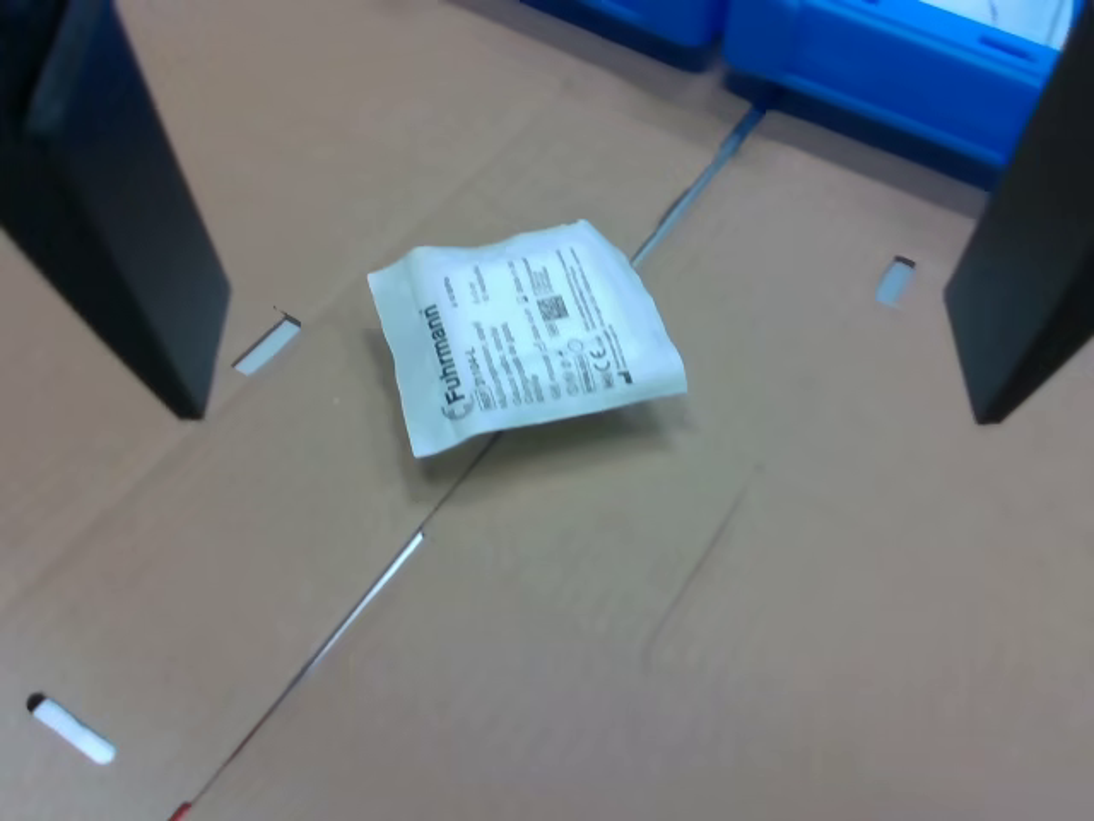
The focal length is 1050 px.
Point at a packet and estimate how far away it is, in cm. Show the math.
Position in the image: (522, 334)
Endpoints: (393, 359), (652, 296)
Apparent size = sqrt((652 - 393)^2 + (359 - 296)^2) = 267 px
True size ≈ 8.4 cm
Depth = focal length * true size / apparent size = 1050 * 8.4 / 267 = 33.0 cm
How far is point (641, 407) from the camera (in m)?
0.344
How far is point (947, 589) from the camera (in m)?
0.311
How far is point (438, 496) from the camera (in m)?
0.314
